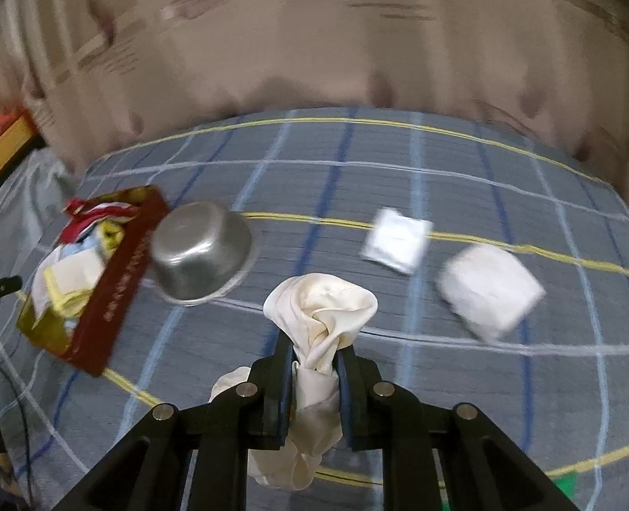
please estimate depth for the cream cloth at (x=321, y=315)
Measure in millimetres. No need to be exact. 110 mm
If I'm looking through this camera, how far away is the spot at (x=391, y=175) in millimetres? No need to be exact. 319 mm
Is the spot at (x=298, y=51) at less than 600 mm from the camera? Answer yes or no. yes
